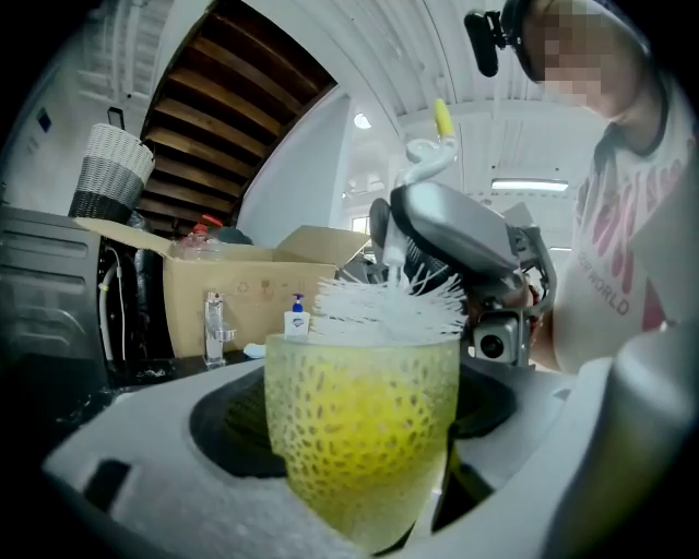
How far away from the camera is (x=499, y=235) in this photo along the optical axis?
0.220 feet

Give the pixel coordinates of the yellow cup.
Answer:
[360, 411]

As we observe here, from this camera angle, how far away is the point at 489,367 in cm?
6.7

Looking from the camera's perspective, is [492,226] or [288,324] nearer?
[492,226]

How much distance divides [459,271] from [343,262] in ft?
2.05

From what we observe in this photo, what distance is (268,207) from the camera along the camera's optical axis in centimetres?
146.6

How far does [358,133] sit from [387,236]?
1.66 meters

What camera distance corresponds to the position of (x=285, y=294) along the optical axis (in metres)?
0.49

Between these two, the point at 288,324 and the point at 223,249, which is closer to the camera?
the point at 288,324

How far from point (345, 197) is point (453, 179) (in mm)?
2296

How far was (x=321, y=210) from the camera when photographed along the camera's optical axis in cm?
104.5

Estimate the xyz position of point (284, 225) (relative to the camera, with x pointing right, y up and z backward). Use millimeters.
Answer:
(-569, 420, -1262)

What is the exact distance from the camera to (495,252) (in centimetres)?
6.5

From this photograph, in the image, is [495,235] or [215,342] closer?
[495,235]

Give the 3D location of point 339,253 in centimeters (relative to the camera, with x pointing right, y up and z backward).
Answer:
(-6.7, 10.4, -74.8)

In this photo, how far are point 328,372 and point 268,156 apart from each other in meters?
2.06

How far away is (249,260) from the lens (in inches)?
33.44

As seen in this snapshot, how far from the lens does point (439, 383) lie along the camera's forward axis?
0.06 m
